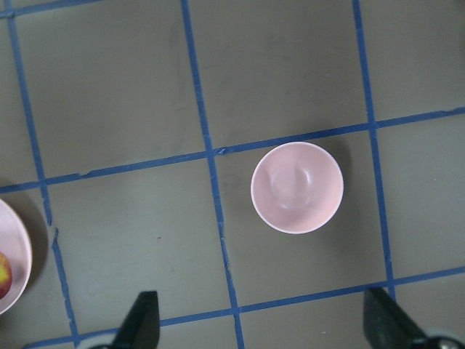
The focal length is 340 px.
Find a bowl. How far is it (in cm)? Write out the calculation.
Location: (298, 182)
Endpoints: (251, 187), (343, 187)
Size in the image = 343 - 251 = 92 px
True size ≈ 11.9 cm
Distance = focal length · true size / size in the image = 340 · 11.9 / 92 = 44.0 cm
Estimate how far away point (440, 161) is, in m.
0.488
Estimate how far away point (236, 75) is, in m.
0.471
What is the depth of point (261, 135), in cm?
48.1
